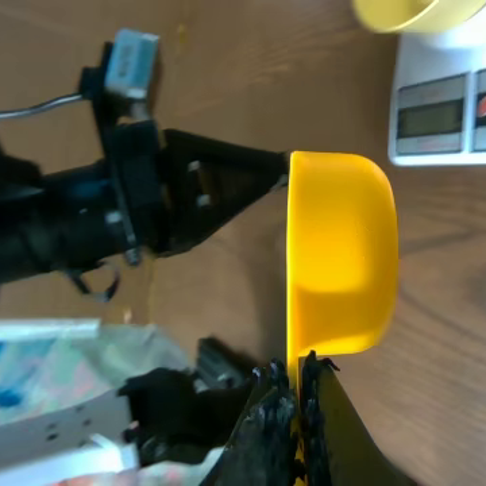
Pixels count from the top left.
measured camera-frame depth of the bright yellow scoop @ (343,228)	10.1 centimeters
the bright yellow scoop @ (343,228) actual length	4.8 centimeters
